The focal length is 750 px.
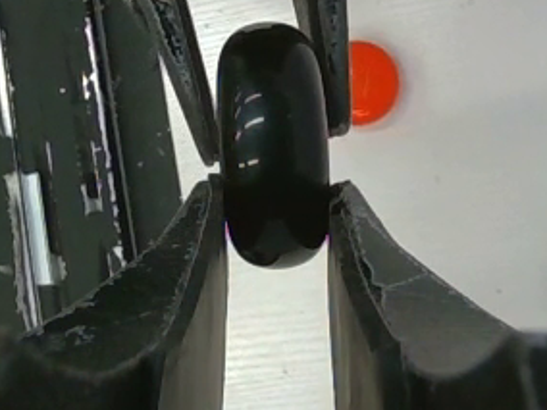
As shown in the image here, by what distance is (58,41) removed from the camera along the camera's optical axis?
471 mm

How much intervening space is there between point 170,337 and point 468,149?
371 millimetres

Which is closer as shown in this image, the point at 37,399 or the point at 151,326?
the point at 37,399

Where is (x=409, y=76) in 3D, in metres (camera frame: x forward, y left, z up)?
(0.431, -0.079, 0.075)

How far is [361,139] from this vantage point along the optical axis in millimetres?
438

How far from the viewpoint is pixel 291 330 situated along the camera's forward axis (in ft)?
1.470

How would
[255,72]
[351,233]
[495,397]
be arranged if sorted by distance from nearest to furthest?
[495,397] → [351,233] → [255,72]

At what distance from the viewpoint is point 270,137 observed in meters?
0.133

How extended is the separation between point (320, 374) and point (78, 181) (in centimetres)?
18.7

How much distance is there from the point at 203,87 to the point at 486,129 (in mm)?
297

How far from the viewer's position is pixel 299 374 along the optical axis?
17.61 inches

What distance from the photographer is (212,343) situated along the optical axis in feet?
0.392

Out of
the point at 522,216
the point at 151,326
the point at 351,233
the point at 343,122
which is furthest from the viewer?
the point at 522,216

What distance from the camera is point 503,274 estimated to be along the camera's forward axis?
1.390 feet

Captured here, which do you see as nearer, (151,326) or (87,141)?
(151,326)

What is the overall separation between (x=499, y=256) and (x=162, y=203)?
0.658ft

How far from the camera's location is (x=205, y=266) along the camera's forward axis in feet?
0.340

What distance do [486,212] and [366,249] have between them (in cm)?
33.5

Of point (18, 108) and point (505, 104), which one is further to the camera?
point (18, 108)

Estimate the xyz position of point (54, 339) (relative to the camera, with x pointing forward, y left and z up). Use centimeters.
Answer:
(7.6, 2.1, -1.3)

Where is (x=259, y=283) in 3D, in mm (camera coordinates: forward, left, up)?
(451, 8, -45)

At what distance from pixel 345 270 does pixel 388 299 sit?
0.023 m

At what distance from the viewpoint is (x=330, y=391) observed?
0.444 m
